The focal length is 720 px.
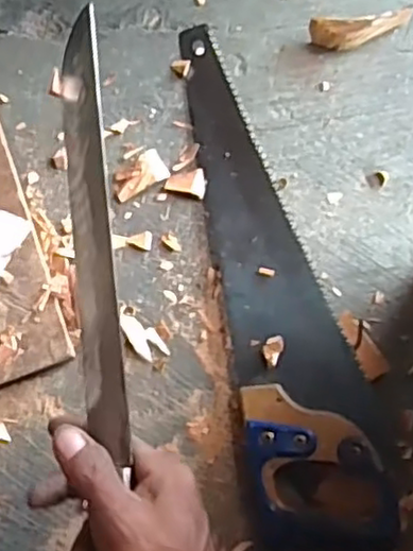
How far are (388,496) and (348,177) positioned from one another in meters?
0.284

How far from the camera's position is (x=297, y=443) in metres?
0.589

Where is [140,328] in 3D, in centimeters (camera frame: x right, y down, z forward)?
(-5.9, 4.6, 62.8)

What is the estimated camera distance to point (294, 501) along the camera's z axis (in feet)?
1.992

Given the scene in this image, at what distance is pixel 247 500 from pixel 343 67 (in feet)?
1.365

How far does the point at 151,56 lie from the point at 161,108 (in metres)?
0.055

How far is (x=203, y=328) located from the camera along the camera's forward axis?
640 millimetres

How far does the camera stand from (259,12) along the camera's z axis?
0.714 metres

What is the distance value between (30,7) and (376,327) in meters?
0.453

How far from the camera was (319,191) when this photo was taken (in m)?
0.680

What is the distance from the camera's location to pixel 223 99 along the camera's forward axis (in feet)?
2.218

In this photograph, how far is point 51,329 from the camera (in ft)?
1.976

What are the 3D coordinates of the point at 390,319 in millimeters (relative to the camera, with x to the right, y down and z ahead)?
(162, 38, 657)

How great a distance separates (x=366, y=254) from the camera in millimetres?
671

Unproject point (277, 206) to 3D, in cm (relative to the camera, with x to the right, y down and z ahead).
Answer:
(6.2, -6.2, 64.4)

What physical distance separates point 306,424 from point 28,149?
1.151 feet

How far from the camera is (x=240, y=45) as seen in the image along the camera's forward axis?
703mm

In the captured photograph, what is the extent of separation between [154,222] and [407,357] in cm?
25.3
